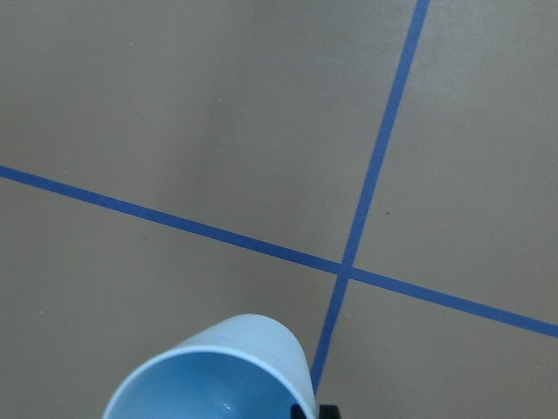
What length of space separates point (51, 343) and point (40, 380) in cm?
3.7

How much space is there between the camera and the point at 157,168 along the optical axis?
0.354m

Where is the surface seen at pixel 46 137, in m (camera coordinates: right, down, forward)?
(-0.210, -0.064, 0.362)

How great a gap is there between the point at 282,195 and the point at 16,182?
24.4 cm

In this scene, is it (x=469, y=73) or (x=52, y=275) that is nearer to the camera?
(x=469, y=73)

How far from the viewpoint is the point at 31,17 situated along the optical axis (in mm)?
360

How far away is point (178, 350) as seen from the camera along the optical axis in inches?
6.37

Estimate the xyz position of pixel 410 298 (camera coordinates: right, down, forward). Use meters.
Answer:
(0.110, 0.076, 0.339)

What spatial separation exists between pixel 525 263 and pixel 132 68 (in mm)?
372

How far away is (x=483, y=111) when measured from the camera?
1.078 feet

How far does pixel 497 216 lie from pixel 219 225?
0.233 meters

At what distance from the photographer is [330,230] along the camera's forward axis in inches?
13.50

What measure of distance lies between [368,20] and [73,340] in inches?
15.03

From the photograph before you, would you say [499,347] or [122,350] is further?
[122,350]

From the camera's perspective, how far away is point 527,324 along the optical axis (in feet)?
1.086

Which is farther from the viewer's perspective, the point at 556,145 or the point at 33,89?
the point at 33,89

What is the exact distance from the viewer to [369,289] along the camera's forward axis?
34.1 cm

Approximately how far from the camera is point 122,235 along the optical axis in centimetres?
35.9

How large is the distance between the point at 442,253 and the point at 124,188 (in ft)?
0.919

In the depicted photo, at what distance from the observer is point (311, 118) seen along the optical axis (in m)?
0.341

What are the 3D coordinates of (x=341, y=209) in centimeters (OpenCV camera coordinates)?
(5.3, 0.2, 34.2)
